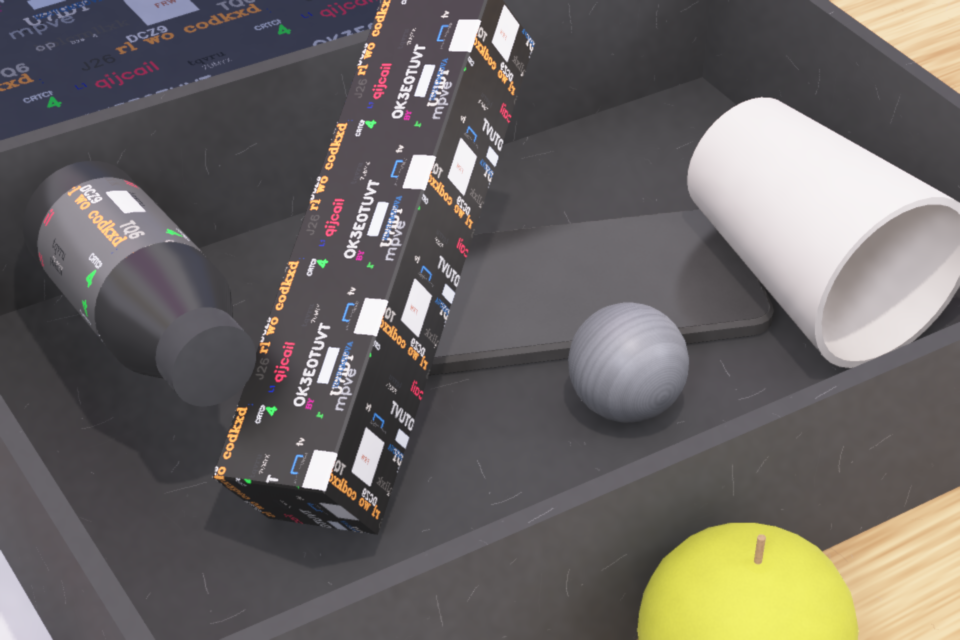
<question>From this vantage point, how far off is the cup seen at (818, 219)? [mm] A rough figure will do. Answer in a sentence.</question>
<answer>From the look of it, the cup seen at (818, 219) is 715 mm from the camera.</answer>
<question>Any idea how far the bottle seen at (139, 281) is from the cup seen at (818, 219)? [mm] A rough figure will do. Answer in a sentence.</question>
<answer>Going straight from the bottle seen at (139, 281) to the cup seen at (818, 219) covers 240 mm.</answer>
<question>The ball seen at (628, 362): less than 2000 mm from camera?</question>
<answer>Yes.</answer>
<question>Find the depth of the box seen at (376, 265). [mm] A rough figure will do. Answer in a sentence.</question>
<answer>The scene depth at the box seen at (376, 265) is 663 mm.</answer>
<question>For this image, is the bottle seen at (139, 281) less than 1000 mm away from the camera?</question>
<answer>Yes.</answer>
